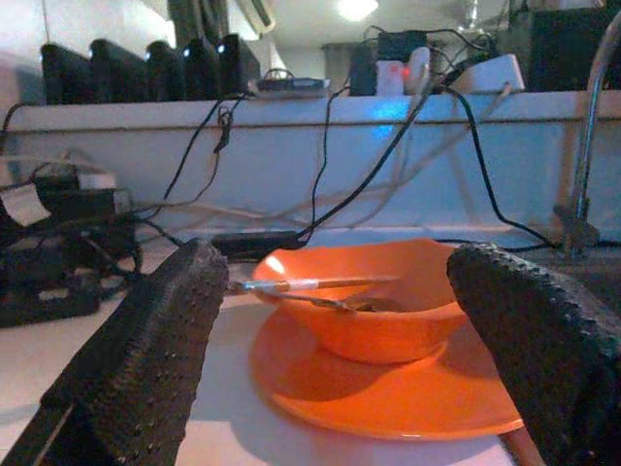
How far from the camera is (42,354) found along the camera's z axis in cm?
31.2

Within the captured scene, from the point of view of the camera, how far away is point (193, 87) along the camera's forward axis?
643 mm

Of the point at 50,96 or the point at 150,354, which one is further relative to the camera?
the point at 50,96

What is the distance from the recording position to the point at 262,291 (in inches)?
8.90

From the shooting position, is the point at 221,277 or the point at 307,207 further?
the point at 307,207

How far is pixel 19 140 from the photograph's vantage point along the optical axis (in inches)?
24.89

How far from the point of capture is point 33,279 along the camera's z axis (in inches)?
13.92

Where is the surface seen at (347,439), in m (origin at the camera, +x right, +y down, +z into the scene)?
(0.018, 0.109, 0.210)

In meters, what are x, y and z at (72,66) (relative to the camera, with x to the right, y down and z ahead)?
(-0.409, -0.287, 0.652)

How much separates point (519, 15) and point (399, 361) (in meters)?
0.699

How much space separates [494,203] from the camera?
1.732 ft

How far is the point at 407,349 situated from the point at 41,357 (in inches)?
11.13

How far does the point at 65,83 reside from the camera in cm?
64.4

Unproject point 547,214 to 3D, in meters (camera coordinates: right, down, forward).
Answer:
(0.356, -0.035, 0.597)

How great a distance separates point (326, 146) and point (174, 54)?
310mm

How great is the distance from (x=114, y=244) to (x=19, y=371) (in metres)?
0.278

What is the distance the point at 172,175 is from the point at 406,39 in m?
0.424

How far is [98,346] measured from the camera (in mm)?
63

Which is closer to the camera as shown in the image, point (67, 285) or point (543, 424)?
point (543, 424)

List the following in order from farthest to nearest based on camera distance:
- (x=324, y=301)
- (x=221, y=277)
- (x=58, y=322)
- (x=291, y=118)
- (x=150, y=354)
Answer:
(x=291, y=118)
(x=58, y=322)
(x=324, y=301)
(x=221, y=277)
(x=150, y=354)

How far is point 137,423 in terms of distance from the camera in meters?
0.061

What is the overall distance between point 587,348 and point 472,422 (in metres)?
0.161

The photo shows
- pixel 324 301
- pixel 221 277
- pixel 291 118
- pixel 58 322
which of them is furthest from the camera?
pixel 291 118
